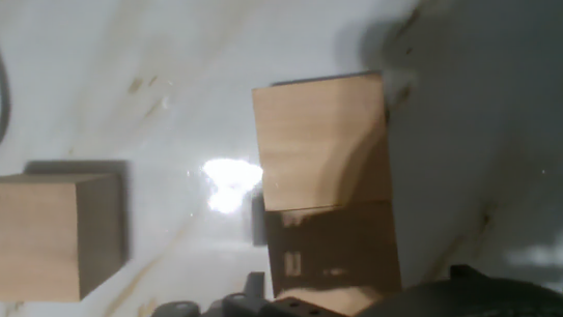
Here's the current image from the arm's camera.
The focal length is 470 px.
Prompt: What's the distance from my viewpoint to the point at (524, 81)? (Unit: inches)
Response: Approximately 10.6 inches.

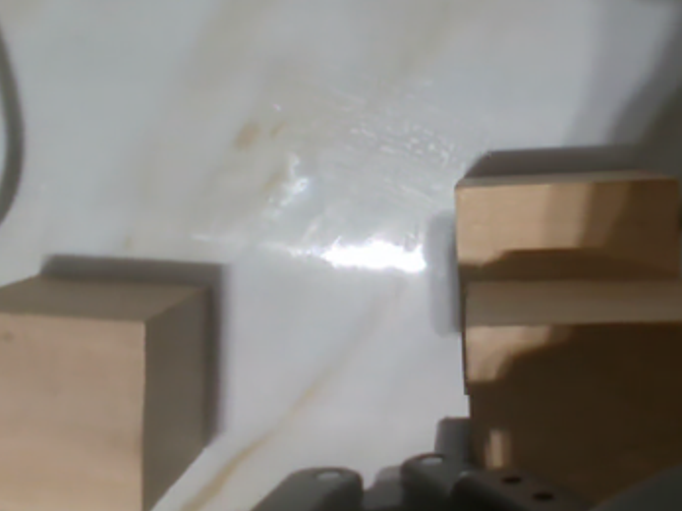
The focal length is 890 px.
Prompt: What's the distance from my viewpoint to the point at (266, 209)? (Unit: inches)
Response: Approximately 11.5 inches.

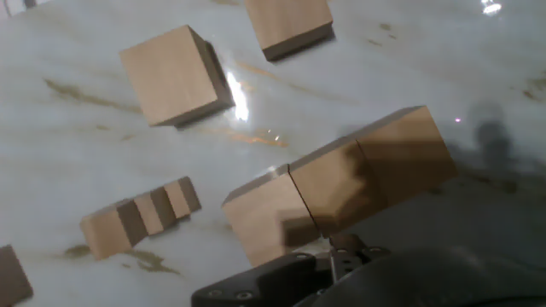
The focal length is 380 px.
Prompt: What's the distance from my viewpoint to the point at (164, 235)? (Unit: inches)
Response: Approximately 14.3 inches.

